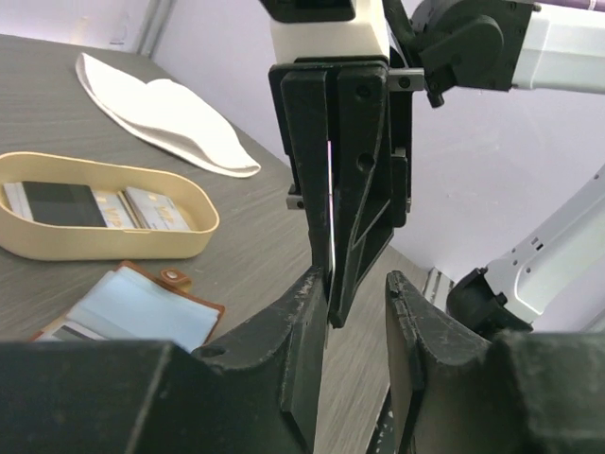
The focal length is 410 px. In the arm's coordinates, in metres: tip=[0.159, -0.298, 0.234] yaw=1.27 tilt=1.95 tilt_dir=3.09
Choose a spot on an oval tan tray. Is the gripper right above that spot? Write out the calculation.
Oval tan tray: pixel (40, 241)
Going straight down, the gripper lands: below the image
Offset right in the image ≈ -0.179 m
Offset up in the image ≈ 0.154 m
Image right, in the arm's axes = (cos(yaw), sin(yaw)) = (cos(1.27), sin(1.27)) = (0.296, 0.955)
Image up, in the arm's axes = (-sin(yaw), cos(yaw)) = (-0.955, 0.296)
Move = offset right × image right + offset up × image up = -0.179 × (0.296, 0.955) + 0.154 × (-0.955, 0.296) = (-0.200, -0.125) m
Goal = tip + move = (0.159, -0.298) + (-0.200, -0.125) = (-0.041, -0.423) m
Distance to move = √((-0.200)² + (-0.125)²) = 0.236 m
Lined up (within 0.02 m)? 0.236 ≥ 0.02, so no
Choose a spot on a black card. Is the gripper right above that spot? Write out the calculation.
Black card: pixel (62, 203)
Going straight down, the gripper lands: below the image
Offset right in the image ≈ -0.202 m
Offset up in the image ≈ 0.218 m
Image right, in the arm's axes = (cos(yaw), sin(yaw)) = (cos(1.27), sin(1.27)) = (0.296, 0.955)
Image up, in the arm's axes = (-sin(yaw), cos(yaw)) = (-0.955, 0.296)
Move = offset right × image right + offset up × image up = -0.202 × (0.296, 0.955) + 0.218 × (-0.955, 0.296) = (-0.268, -0.128) m
Goal = tip + move = (0.159, -0.298) + (-0.268, -0.128) = (-0.109, -0.426) m
Distance to move = √((-0.268)² + (-0.128)²) = 0.297 m
Lined up (within 0.02 m)? 0.297 ≥ 0.02, so no
